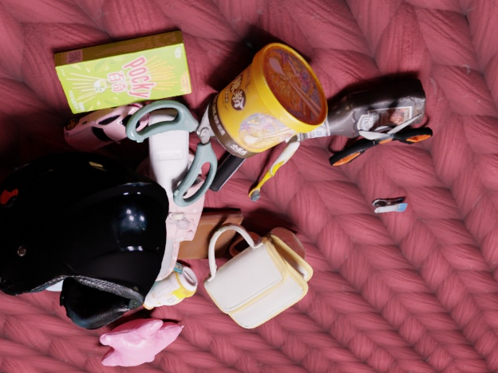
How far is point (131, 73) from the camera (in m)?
0.89
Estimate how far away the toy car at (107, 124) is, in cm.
97.4
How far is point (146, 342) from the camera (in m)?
1.46
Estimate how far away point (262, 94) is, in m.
0.87
